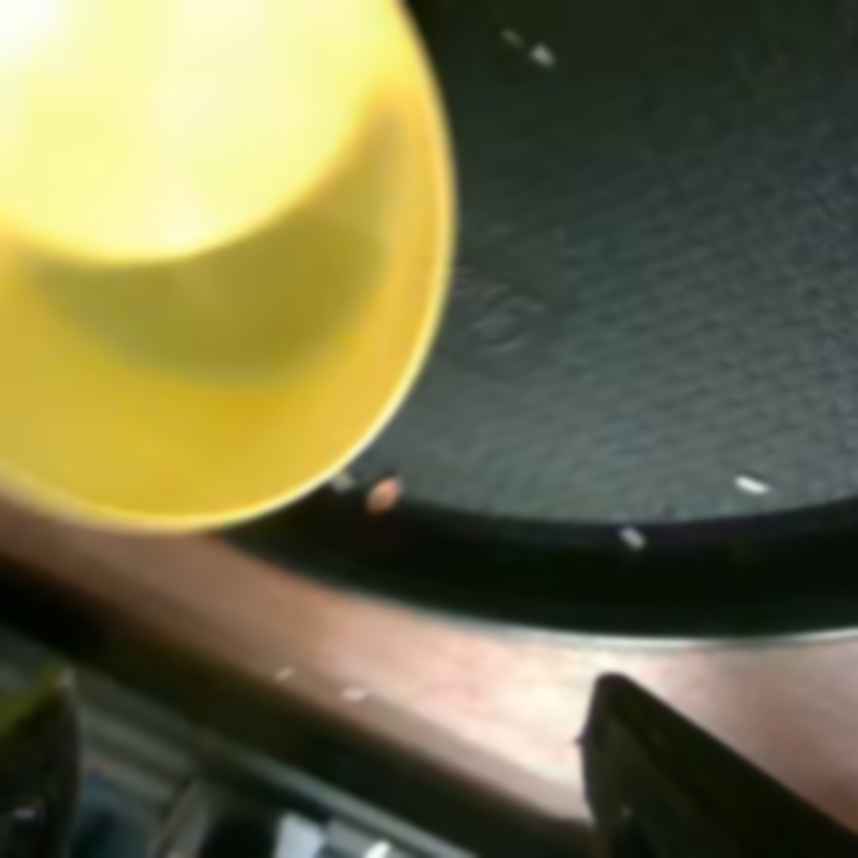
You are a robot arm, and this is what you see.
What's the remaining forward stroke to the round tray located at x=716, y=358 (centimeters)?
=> 8.8 cm.
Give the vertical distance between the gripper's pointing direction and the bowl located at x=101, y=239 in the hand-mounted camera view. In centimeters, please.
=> 3.5 cm up.
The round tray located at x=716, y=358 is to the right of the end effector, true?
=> Yes.
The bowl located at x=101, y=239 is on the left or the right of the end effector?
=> Left.
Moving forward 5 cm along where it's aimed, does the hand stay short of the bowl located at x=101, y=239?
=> Yes.
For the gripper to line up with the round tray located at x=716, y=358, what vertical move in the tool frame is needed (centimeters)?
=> 1.5 cm up.
